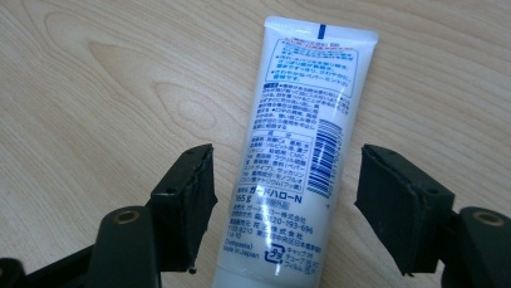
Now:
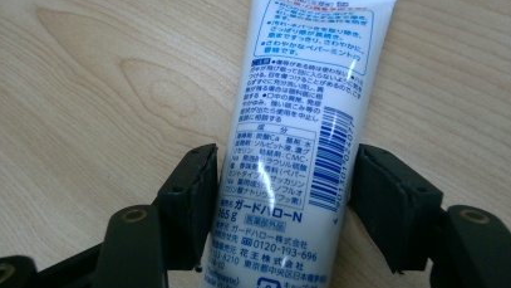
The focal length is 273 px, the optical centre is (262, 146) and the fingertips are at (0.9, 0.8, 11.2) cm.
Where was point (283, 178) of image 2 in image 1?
[288, 170]
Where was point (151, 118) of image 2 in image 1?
[177, 130]
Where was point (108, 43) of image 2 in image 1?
[145, 69]
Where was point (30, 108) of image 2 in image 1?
[77, 120]
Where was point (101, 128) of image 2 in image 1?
[135, 137]
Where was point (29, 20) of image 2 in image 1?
[82, 51]
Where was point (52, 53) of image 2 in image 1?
[98, 76]
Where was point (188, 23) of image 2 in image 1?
[211, 56]
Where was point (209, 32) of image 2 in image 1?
[228, 63]
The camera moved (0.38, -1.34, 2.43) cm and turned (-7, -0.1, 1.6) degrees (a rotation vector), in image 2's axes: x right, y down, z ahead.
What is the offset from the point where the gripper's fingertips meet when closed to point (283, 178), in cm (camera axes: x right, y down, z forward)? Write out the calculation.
In image 1: (288, 170)
Lens distortion: small
With the camera's turn undone = (288, 170) rotated by (7, 0.1, -1.6) degrees = (289, 136)
Parallax in y = 136 - 178 = -42 px
Pixels from centre = 136 - 146 = -10 px
Depth = (focal length * move down - pixels from centre * move ahead) / parallax = (273 * (-1.34) - (-10) * 2.43) / (-42) = (-365.82 - (-24.3)) / (-42) = -341.52 / (-42) = 8.1 cm
Right of the camera = (x - centre x) * depth / focal length = (283 - 262) * 8.1 / 273 = 0.6 cm
Down from the camera = (y - centre y) * depth / focal length = (178 - 146) * 8.1 / 273 = 0.9 cm
Offset = (right, down, depth) - fingertips = (0.6, 0.9, 8.1) - (0.9, 0.8, 11.2) = (-0.3, 0.1, -3.1) cm
Is that point where the fingertips would close? maybe
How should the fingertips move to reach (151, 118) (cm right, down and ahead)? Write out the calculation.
In image 1: (177, 130)
Lens distortion: small
With the camera's turn undone = (177, 130) rotated by (7, 0.1, -1.6) degrees = (175, 99)
Parallax in x = 175 - 151 = 24 px
Pixels from centre = 175 - 262 = -87 px
Depth = (focal length * move right - pixels from centre * move ahead) / parallax = (273 * 0.38 - (-87) * 2.43) / 24 = (103.74 - (-211.41)) / 24 = 315.15 / 24 = 13.1 cm
Right of the camera = (x - centre x) * depth / focal length = (151 - 262) * 13.1 / 273 = -5.3 cm
Down from the camera = (y - centre y) * depth / focal length = (118 - 146) * 13.1 / 273 = -1.3 cm
Offset = (right, down, depth) - fingertips = (-5.3, -1.3, 13.1) - (0.9, 0.8, 11.2) = (-6.2, -2.1, 1.9) cm
Is that point where the fingertips would close? no
